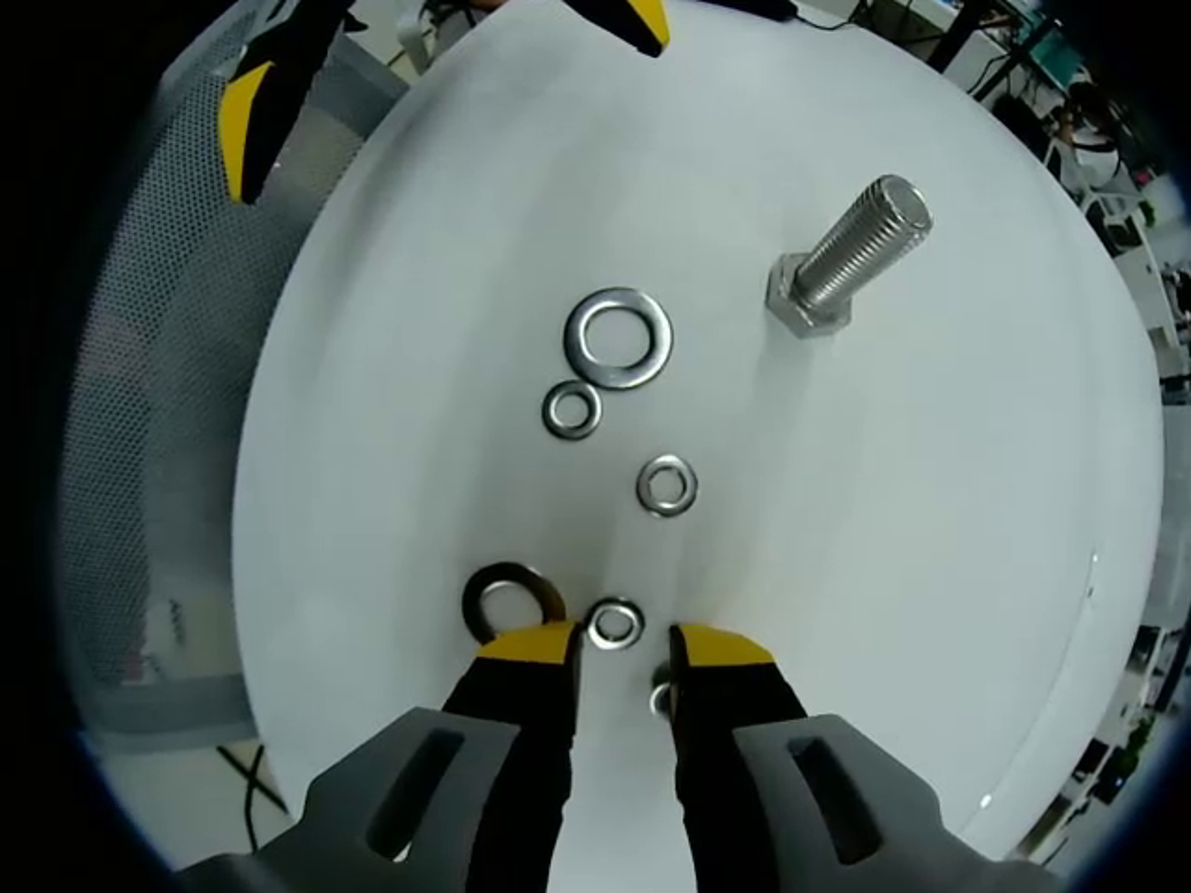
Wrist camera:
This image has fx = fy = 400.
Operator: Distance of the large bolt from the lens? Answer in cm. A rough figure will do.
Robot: 6 cm.
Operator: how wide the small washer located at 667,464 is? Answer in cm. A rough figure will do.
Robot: 2 cm.
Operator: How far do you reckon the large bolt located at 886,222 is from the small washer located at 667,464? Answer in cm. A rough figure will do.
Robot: 10 cm.
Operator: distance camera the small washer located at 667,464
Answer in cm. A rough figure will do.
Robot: 12 cm.
